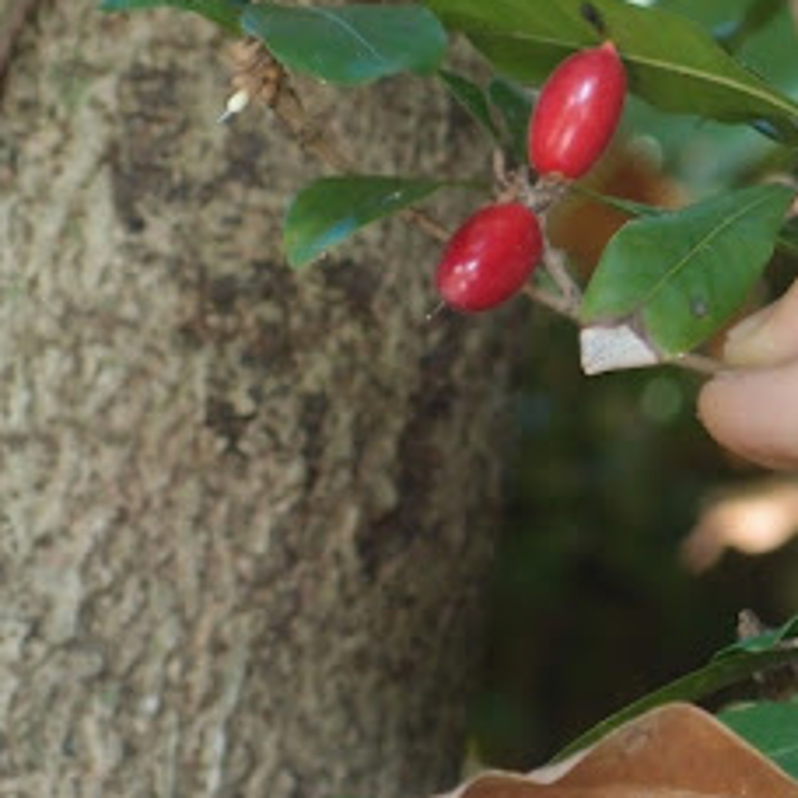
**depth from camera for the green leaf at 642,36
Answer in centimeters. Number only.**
53.9

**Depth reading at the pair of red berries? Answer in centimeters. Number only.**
52.9

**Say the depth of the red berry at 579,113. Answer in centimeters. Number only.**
52.6

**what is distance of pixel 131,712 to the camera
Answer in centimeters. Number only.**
59.6

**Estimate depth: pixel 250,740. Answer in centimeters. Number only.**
60.8

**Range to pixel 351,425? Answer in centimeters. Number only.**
62.4

